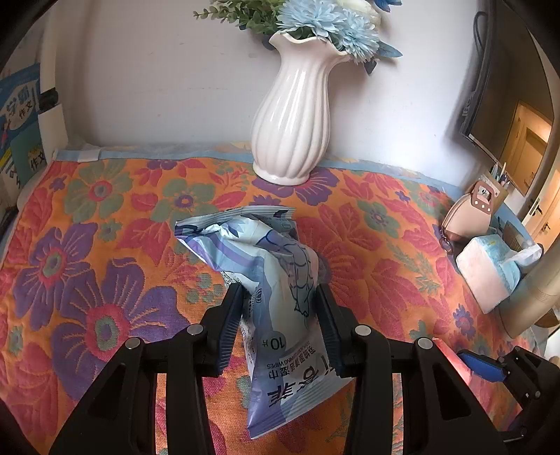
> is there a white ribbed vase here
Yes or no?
Yes.
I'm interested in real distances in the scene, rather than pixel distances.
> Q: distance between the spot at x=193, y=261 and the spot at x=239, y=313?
The distance is about 7.6 centimeters.
